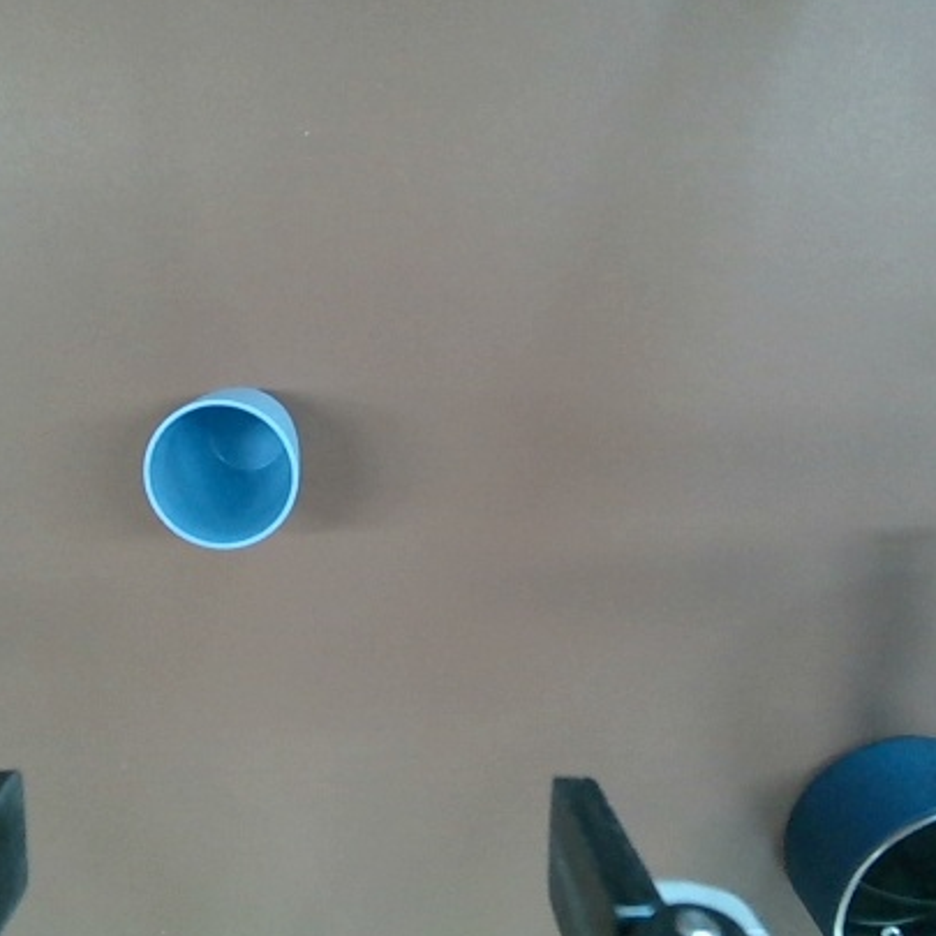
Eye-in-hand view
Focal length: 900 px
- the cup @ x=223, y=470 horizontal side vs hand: left
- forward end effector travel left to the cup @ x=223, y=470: 38.5 centimeters
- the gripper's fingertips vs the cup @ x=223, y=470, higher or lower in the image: lower
